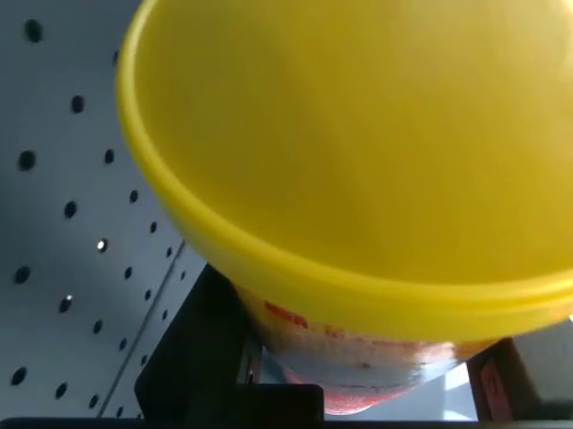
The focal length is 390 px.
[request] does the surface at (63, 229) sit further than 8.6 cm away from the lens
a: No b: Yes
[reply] b: Yes
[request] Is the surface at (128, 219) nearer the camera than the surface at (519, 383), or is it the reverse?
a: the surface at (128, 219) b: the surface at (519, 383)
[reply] b: the surface at (519, 383)
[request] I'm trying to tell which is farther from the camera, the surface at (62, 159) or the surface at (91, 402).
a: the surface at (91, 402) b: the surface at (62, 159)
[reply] a: the surface at (91, 402)
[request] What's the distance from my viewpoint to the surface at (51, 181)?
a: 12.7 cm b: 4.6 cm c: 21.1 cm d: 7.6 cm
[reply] a: 12.7 cm
